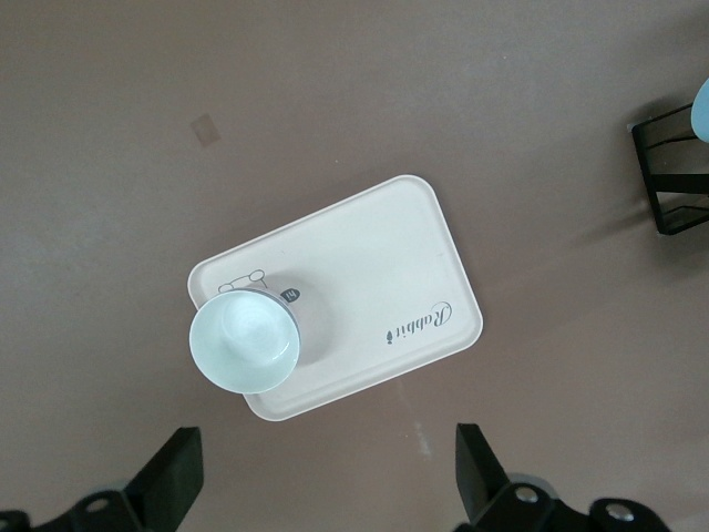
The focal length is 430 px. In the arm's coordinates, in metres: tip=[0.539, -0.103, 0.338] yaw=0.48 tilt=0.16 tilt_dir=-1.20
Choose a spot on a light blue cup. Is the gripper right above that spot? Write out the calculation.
Light blue cup: at (245, 333)
Where the gripper would land: (353, 253)
Gap right in the picture ~ -0.129 m
Gap up in the picture ~ -0.090 m
Picture right, in the arm's axes = (cos(yaw), sin(yaw)) = (cos(0.48), sin(0.48)) = (0.887, 0.462)
Picture up, in the arm's axes = (-sin(yaw), cos(yaw)) = (-0.462, 0.887)
Move = gap right * picture right + gap up * picture up = -0.129 * (0.887, 0.462) + (-0.090) * (-0.462, 0.887) = (-0.073, -0.139) m
New position = tip + move = (0.539, -0.103) + (-0.073, -0.139) = (0.466, -0.242) m
Distance to move = sqrt((-0.073)**2 + (-0.139)**2) = 0.157 m
Lined up (within 0.02 m)? 0.157 >= 0.02, so no
